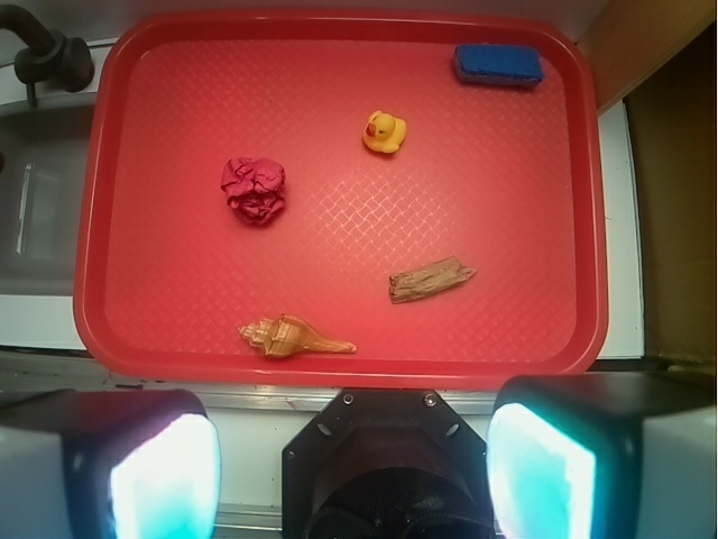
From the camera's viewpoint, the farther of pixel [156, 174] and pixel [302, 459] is pixel [156, 174].
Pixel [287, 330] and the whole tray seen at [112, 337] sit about 149 mm from each other.
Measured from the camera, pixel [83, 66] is 312 mm away.
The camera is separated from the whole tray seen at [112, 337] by 295 mm.
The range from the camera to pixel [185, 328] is 298 mm.
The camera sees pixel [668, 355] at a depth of 273 mm.
